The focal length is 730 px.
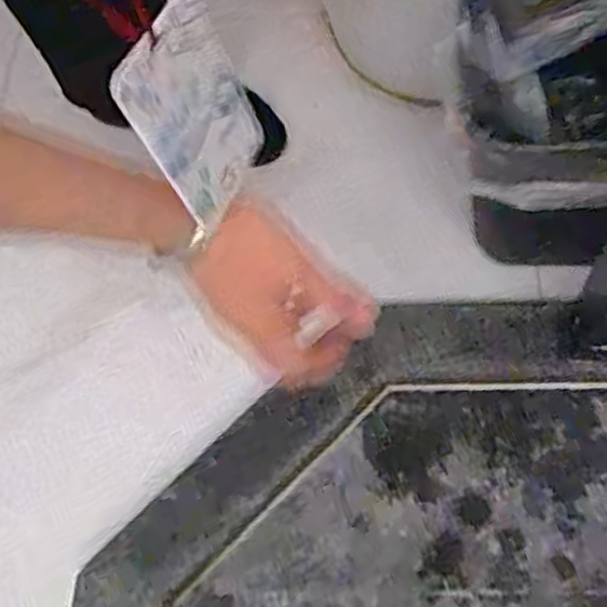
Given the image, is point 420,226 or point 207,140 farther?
point 420,226

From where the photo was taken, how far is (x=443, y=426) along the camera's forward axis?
2.107ft

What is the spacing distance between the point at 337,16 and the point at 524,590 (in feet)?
1.860

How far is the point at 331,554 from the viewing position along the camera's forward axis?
0.628 meters

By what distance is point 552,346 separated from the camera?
60.3 cm

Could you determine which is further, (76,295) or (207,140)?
(76,295)

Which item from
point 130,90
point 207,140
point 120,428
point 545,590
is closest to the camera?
point 130,90

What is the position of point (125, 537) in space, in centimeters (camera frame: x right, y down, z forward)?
(-13.4, 17.7, 62.0)

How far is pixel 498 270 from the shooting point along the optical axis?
758mm

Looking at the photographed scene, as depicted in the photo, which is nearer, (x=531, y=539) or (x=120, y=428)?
(x=531, y=539)

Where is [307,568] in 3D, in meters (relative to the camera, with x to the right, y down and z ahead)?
(0.007, 0.209, 0.629)

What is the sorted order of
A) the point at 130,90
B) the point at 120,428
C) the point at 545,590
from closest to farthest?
1. the point at 130,90
2. the point at 545,590
3. the point at 120,428

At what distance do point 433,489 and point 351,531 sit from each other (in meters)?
0.075

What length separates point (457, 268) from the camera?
77.0cm

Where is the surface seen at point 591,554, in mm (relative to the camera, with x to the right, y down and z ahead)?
(233, 199, 597)

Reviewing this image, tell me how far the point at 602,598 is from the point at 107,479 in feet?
1.438

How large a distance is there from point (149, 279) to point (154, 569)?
0.269 m

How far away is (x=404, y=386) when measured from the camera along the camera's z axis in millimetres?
648

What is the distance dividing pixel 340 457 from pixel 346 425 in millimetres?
30

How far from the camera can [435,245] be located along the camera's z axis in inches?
30.59

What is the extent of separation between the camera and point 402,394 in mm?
656

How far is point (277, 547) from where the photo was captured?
642 mm

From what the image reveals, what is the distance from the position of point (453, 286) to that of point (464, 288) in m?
0.013
